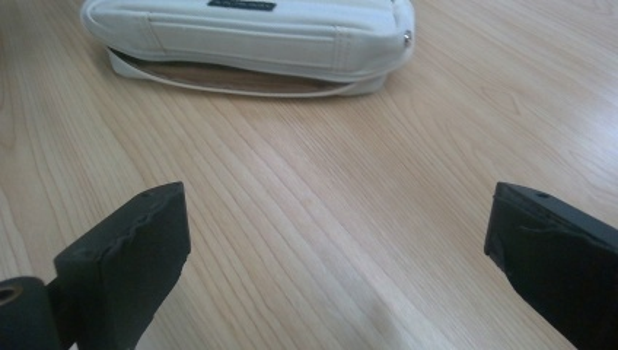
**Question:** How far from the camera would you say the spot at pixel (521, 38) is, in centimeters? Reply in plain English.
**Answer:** Approximately 26.1 centimetres.

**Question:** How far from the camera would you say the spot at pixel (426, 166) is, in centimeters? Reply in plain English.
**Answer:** Approximately 19.4 centimetres.

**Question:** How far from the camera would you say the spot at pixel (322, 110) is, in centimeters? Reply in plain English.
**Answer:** Approximately 21.7 centimetres.

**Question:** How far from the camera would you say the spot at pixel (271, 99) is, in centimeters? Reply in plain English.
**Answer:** Approximately 22.1 centimetres.

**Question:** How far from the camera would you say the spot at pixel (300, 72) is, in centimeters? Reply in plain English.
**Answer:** Approximately 20.7 centimetres.

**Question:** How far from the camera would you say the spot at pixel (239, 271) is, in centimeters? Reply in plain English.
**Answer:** Approximately 16.0 centimetres.

